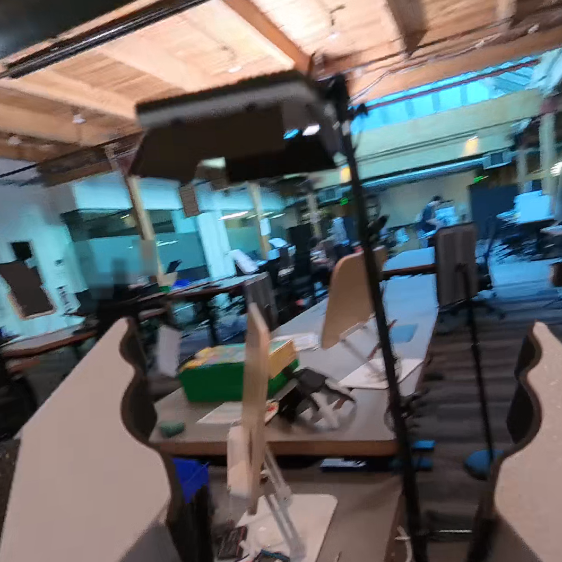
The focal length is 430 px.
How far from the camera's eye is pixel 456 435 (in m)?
2.102

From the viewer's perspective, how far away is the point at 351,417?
0.883 metres

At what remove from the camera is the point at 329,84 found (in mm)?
681

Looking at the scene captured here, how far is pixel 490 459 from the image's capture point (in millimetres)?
1726

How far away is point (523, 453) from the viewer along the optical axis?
0.070m

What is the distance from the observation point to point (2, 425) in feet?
7.864

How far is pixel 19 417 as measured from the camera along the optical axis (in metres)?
2.462

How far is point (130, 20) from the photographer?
13.278 ft

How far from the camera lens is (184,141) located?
692 mm
